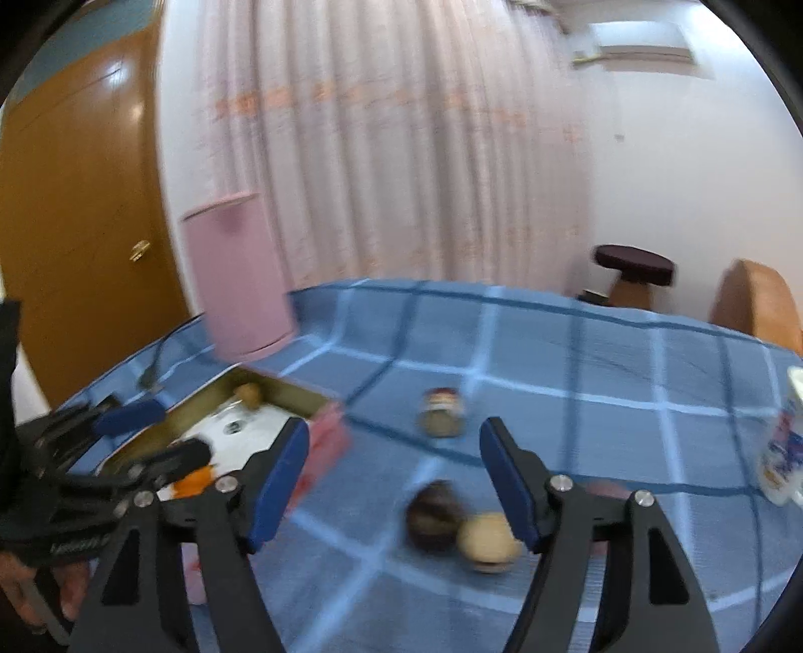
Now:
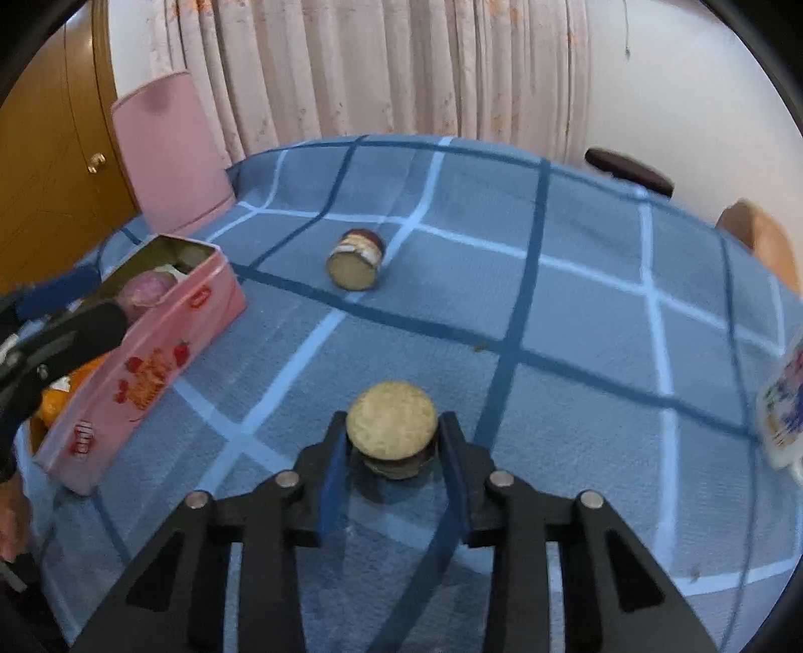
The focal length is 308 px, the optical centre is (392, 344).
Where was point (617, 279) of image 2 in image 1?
[636, 401]
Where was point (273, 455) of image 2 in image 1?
[408, 570]
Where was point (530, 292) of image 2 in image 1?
[573, 427]
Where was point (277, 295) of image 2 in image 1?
[374, 439]
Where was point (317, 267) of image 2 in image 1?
[404, 415]
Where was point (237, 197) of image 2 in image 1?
[302, 329]
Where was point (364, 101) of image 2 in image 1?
[393, 224]
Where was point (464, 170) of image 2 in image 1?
[512, 321]
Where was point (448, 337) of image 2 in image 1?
hidden
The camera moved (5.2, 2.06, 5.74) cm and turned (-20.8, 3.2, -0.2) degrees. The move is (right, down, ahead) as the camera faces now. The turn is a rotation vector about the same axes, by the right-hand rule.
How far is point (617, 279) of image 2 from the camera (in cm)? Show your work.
In image 1: (636, 401)
Lens distortion: too large to triangulate
Depth by eye ≈ 18.8 cm
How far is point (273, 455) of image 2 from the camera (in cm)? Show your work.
In image 1: (408, 570)
Lens distortion: too large to triangulate
Depth by eye ≈ 12.8 cm
